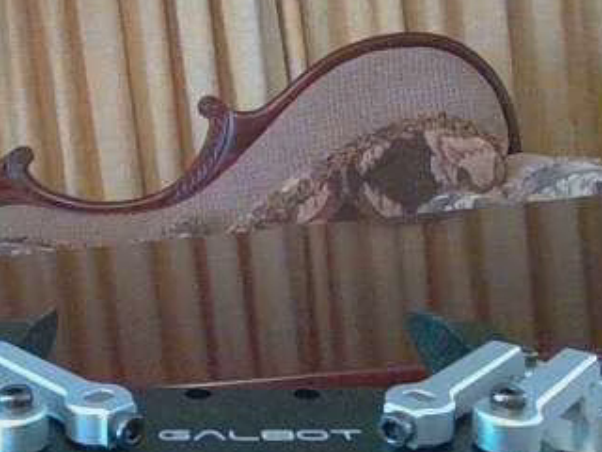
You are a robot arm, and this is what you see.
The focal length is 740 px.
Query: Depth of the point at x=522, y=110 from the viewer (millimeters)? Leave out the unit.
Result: 2602
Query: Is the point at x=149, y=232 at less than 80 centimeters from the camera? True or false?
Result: False
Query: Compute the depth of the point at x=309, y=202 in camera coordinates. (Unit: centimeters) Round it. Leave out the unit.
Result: 180
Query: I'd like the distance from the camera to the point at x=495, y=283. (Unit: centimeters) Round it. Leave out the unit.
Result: 60
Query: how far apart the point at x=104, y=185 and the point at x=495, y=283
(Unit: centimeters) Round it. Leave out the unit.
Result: 215
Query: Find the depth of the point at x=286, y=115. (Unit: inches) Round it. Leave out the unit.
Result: 80
